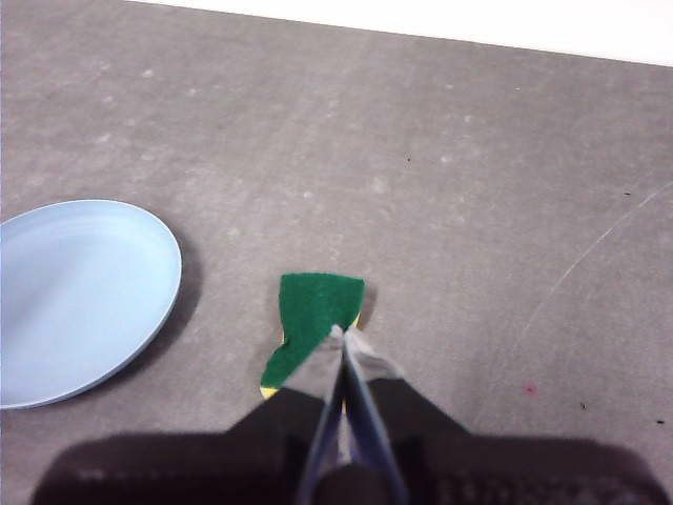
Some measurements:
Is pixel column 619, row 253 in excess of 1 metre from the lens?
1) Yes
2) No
2
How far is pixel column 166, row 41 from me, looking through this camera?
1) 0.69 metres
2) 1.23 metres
1
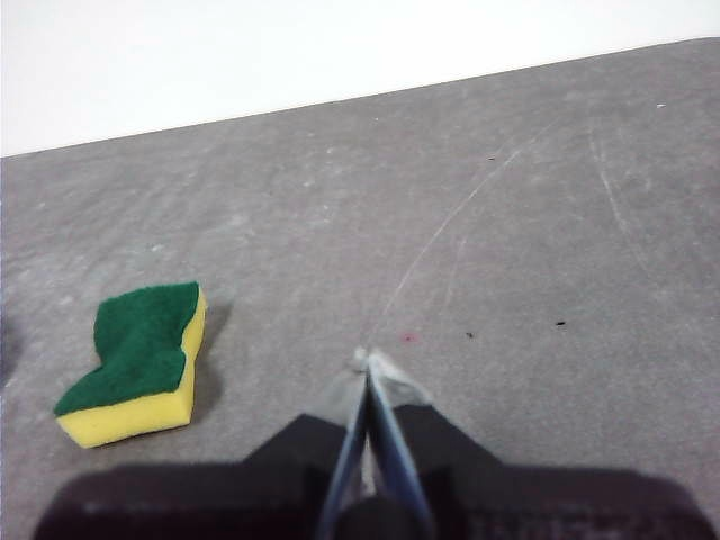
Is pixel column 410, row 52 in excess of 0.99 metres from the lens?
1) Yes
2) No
2
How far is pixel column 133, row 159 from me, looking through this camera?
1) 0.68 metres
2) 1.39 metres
1
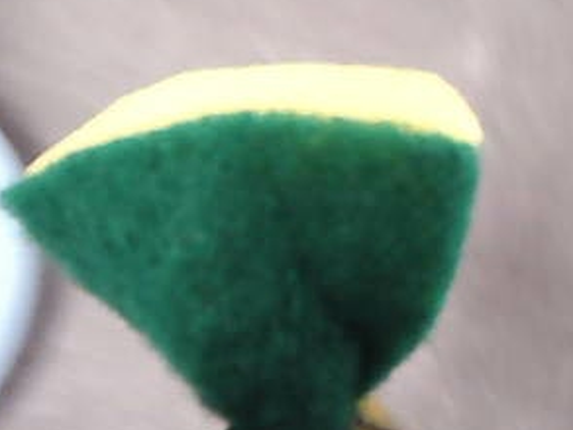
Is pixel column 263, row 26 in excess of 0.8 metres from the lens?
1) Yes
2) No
2
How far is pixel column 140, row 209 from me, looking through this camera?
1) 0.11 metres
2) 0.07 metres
1
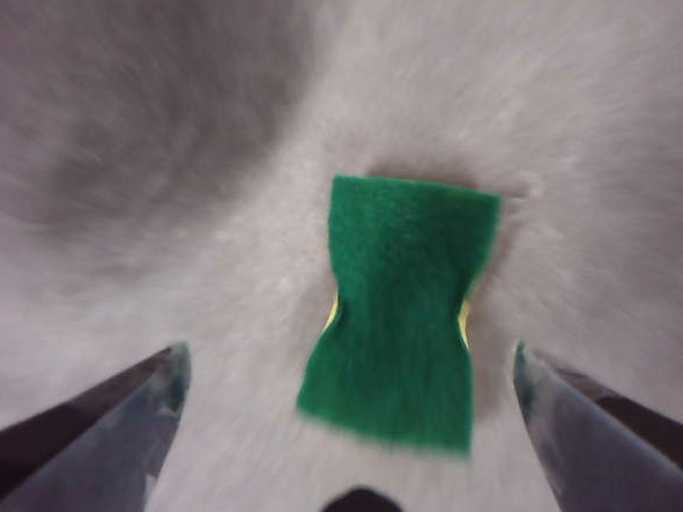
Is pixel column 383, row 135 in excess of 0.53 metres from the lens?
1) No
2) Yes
1
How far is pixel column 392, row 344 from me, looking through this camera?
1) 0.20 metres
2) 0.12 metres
1
